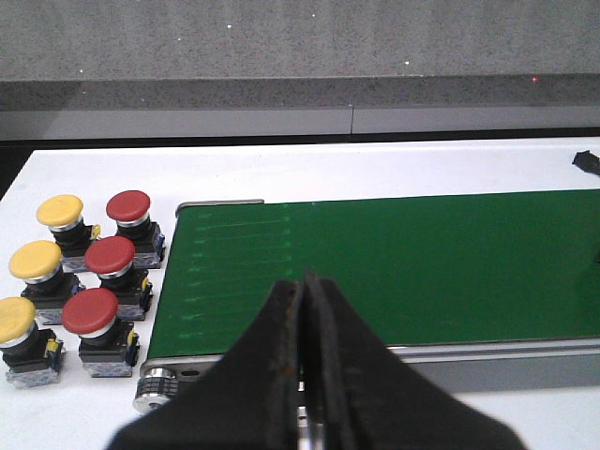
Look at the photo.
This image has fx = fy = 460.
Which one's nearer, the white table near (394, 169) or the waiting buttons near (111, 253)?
waiting buttons
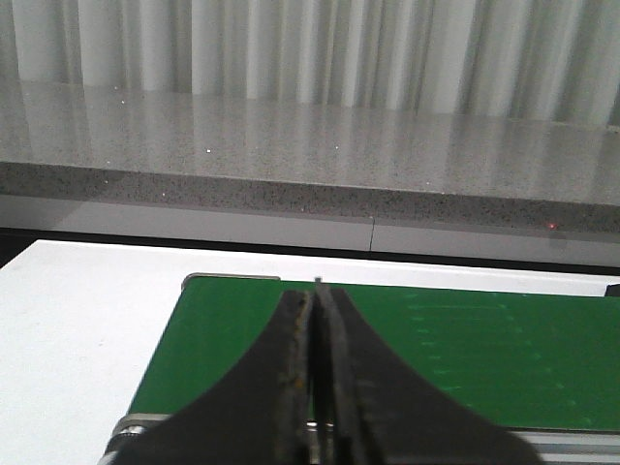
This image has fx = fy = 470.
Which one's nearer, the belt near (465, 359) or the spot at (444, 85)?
belt near (465, 359)
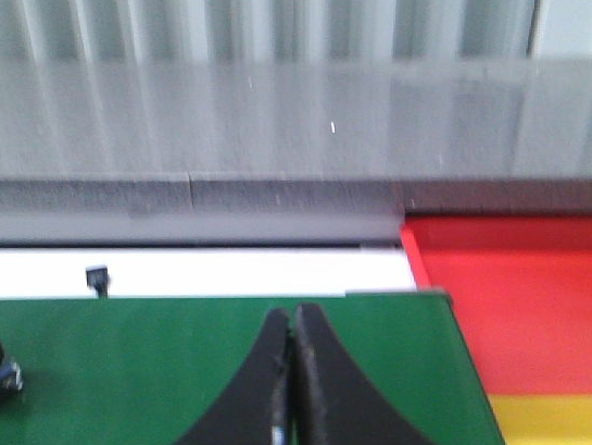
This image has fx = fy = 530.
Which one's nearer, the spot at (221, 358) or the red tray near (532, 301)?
spot at (221, 358)
